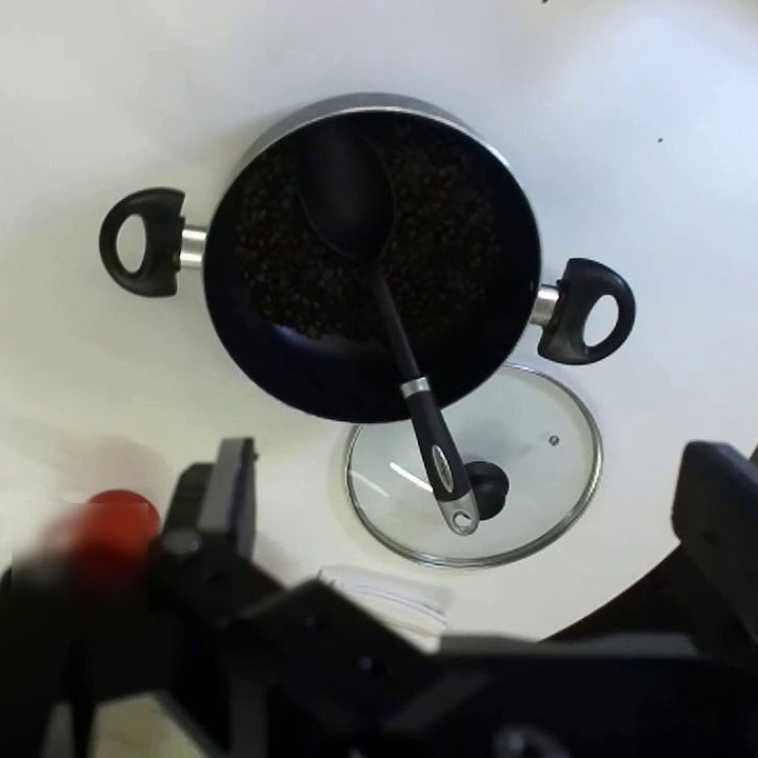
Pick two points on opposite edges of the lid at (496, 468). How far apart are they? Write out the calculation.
Actual span: about 24.8 cm
Opposite edges: (361, 523), (598, 428)
Span in pixels = sqrt((598 - 361)^2 + (523 - 428)^2) = 255 px
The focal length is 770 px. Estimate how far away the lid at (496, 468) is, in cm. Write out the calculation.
Distance from the camera = focal length * actual span / span in pixels = 770 * 24.8 / 255 = 74.9 cm
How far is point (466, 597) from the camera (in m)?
0.832
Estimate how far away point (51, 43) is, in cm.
58.0
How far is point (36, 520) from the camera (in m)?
0.794
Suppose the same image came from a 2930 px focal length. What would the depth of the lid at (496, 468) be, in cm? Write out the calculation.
Distance from the camera = focal length * actual span / span in pixels = 2930 * 24.8 / 255 = 285.0 cm
